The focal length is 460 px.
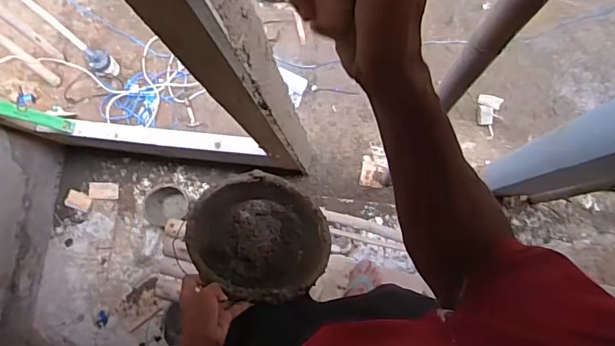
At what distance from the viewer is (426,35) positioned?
2475 millimetres

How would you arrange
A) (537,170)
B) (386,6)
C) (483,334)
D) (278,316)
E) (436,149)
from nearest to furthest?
(386,6) < (483,334) < (436,149) < (278,316) < (537,170)

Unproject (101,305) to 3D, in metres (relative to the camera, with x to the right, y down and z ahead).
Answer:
(-1.095, 0.703, 2.471)

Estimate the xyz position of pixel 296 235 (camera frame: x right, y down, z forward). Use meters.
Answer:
(-0.022, 0.121, 0.888)

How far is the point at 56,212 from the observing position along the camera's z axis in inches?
99.76

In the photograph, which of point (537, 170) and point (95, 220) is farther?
point (95, 220)

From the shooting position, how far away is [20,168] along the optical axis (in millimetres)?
2246

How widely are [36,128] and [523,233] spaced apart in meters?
2.571

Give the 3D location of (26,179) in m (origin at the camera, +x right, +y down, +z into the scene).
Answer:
(-1.383, 0.030, 2.287)

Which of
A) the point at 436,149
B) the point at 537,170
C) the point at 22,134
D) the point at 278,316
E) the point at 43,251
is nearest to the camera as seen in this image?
the point at 436,149

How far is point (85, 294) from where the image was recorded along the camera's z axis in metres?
2.489

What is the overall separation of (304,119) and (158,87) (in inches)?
36.61

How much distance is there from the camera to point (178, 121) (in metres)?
2.709

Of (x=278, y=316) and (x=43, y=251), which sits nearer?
(x=278, y=316)

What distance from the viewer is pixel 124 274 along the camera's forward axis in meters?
2.488

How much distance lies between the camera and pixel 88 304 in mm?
2475

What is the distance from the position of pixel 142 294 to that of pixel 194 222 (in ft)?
6.402

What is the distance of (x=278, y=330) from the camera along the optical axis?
751mm

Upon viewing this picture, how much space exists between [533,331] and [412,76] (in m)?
0.176

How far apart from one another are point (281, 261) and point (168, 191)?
5.606ft

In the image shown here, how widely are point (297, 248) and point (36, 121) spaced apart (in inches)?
65.56

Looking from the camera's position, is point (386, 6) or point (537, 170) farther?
point (537, 170)

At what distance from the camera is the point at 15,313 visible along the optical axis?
90.52 inches
